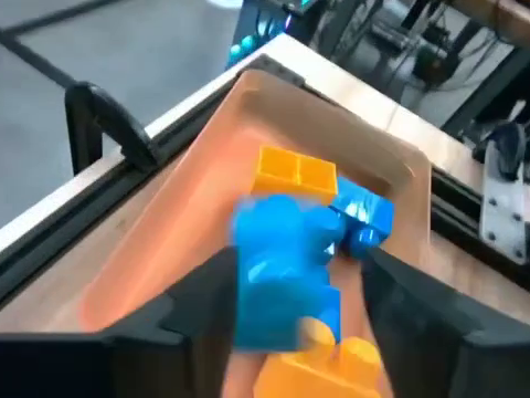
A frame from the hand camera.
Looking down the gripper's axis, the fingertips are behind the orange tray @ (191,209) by 174 millimeters.
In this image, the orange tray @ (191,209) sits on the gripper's left.
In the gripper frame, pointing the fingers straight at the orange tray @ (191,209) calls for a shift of 75 millimeters left and 49 millimeters down.
